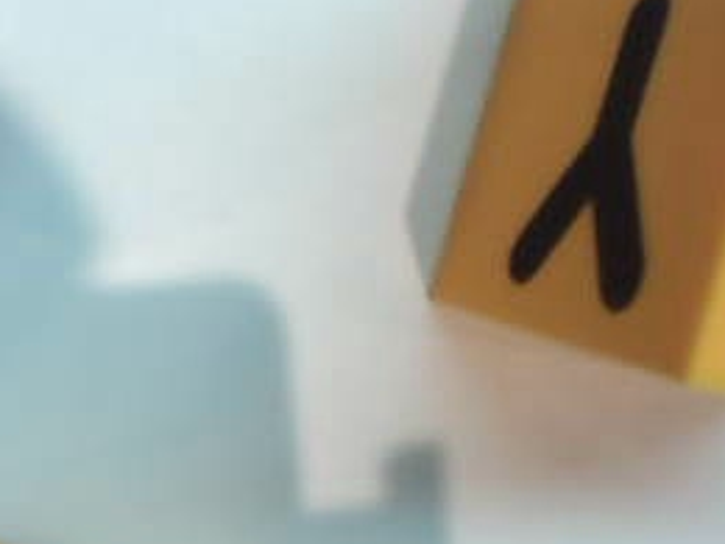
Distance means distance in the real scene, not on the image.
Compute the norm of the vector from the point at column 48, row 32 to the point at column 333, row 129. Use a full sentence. The vector from the point at column 48, row 32 to the point at column 333, row 129 has a length of 3.5 cm.
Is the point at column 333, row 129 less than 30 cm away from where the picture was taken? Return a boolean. true
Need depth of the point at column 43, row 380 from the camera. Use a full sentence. As far as I can tell, the point at column 43, row 380 is 14.0 cm from the camera.
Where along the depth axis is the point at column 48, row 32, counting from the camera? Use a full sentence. The image puts the point at column 48, row 32 at a depth of 13.5 cm.
